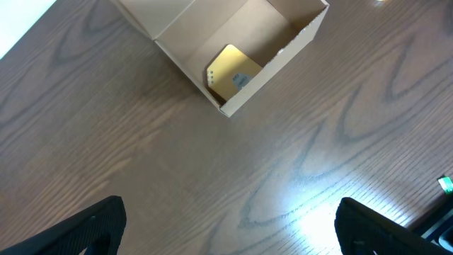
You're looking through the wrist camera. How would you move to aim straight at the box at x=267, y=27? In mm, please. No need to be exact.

Right by 69 millimeters, up by 54 millimeters

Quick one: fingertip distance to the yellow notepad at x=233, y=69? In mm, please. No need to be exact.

316 millimeters

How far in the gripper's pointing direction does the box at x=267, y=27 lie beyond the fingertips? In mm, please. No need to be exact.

360 millimeters

